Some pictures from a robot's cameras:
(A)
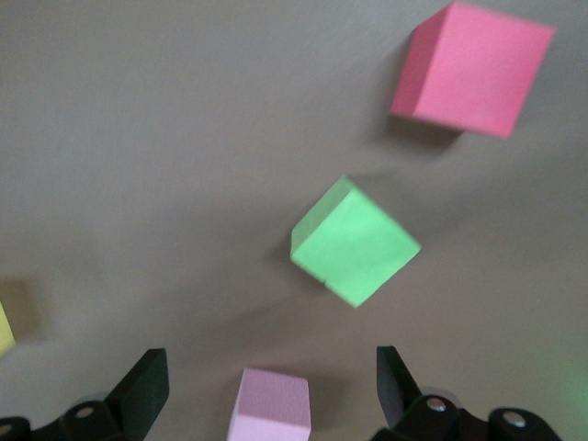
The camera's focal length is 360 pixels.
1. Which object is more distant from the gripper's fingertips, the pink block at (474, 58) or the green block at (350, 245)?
the pink block
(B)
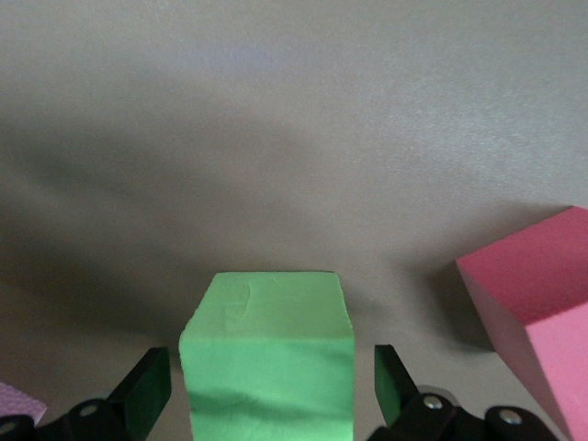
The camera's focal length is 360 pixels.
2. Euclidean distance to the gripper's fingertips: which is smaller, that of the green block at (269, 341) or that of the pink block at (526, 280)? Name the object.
the green block
